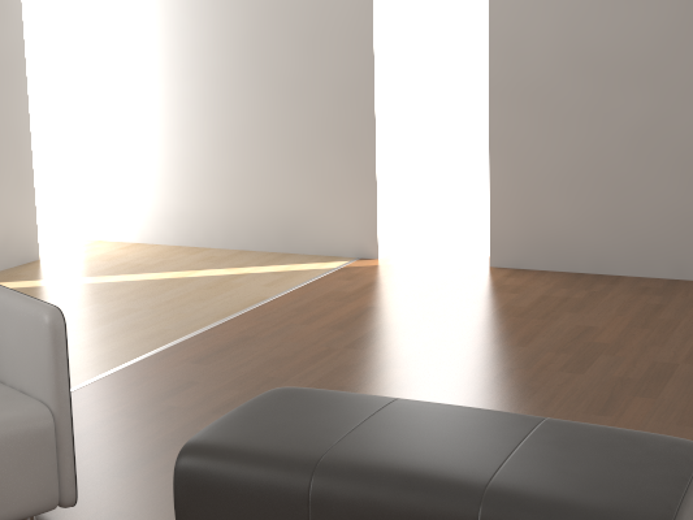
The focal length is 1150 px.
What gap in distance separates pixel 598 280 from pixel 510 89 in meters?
1.18

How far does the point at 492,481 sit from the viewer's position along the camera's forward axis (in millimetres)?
2806

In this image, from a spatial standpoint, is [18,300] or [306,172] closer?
[18,300]

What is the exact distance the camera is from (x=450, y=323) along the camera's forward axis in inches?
221

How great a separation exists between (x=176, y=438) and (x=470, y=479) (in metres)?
1.56

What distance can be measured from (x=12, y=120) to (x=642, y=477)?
17.3 ft

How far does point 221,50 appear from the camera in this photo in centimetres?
735

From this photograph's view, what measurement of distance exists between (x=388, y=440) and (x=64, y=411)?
3.10 ft

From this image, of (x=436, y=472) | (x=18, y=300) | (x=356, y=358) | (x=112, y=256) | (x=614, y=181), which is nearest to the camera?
(x=436, y=472)

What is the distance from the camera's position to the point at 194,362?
5030mm

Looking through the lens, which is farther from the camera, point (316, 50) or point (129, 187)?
point (129, 187)

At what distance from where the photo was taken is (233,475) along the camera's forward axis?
3012 mm

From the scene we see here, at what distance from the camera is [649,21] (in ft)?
20.5

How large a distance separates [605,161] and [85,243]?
3573 millimetres

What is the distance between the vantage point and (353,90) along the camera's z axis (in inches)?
277

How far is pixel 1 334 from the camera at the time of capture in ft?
11.4

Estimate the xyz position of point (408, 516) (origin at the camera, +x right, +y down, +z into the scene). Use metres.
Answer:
(0.15, 0.61, 2.81)

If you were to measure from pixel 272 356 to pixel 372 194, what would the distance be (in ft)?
7.32

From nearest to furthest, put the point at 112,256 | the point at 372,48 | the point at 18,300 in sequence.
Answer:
the point at 18,300 < the point at 372,48 < the point at 112,256

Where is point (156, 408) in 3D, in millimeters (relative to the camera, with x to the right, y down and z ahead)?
(-731, 574, 4411)

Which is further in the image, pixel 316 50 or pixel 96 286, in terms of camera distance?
pixel 316 50

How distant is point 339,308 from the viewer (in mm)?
5940

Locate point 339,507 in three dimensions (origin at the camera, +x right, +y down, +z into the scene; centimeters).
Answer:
(-2, 61, 288)
